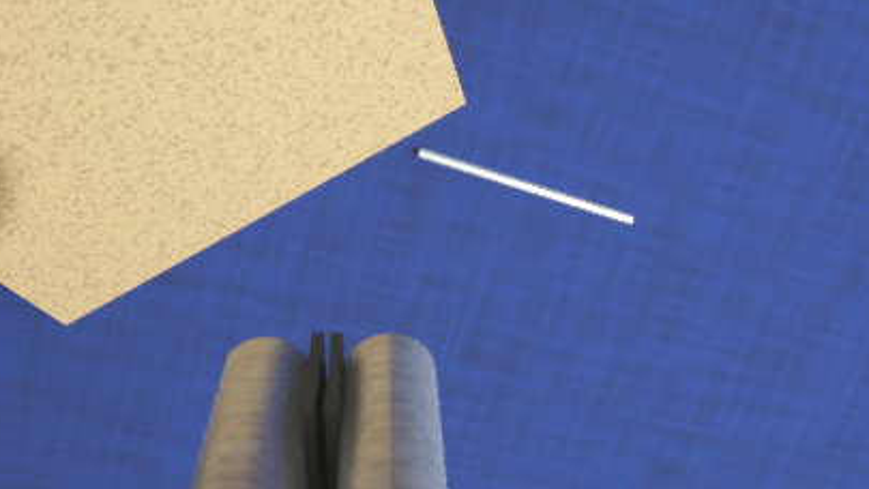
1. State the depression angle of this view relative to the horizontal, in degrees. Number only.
71
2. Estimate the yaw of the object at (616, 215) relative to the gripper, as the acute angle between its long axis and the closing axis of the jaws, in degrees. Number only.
20
